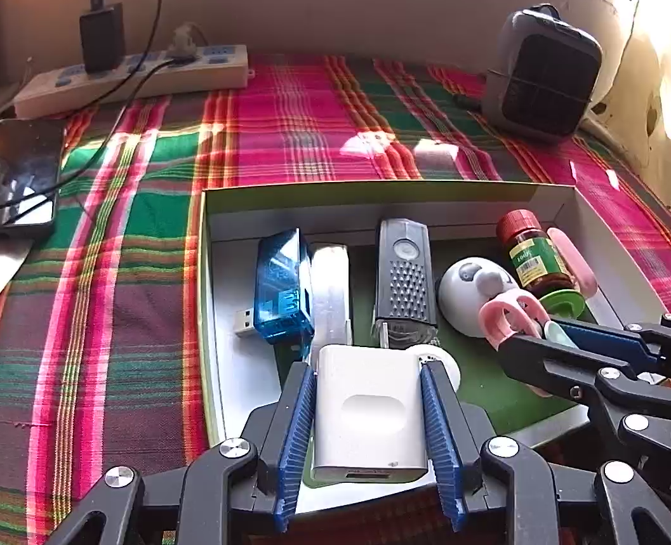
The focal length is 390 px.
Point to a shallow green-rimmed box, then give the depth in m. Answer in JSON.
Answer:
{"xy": [391, 195], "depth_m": 0.207}

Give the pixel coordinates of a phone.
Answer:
(13, 181)

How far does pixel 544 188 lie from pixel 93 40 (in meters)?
0.420

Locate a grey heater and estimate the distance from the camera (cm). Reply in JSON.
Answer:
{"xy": [546, 76], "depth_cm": 30.9}

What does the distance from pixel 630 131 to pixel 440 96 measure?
369 mm

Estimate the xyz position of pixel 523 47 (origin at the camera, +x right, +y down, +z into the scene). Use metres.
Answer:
(0.173, -0.214, 0.294)

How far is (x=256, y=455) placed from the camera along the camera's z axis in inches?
3.07

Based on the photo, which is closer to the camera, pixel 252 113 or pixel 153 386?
pixel 153 386

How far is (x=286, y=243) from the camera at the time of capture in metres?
0.181

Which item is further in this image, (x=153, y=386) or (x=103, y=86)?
(x=103, y=86)

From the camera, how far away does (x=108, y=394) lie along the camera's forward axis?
0.467 ft

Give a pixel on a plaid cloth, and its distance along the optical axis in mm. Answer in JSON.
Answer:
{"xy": [111, 348], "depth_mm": 157}

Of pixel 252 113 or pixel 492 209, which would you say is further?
pixel 252 113

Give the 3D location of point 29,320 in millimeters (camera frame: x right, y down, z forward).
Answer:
(-160, 24, 157)

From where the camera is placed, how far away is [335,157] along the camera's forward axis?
0.904 feet

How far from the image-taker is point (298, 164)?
0.869 ft

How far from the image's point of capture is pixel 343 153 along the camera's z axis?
27.9cm

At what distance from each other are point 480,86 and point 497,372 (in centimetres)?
42.3

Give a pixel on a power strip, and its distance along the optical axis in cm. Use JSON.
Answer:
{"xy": [138, 78], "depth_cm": 30.6}

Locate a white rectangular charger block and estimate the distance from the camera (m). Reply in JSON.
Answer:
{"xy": [367, 410], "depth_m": 0.106}

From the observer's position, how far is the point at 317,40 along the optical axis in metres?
0.438

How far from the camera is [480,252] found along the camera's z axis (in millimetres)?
226

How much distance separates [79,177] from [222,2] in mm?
302
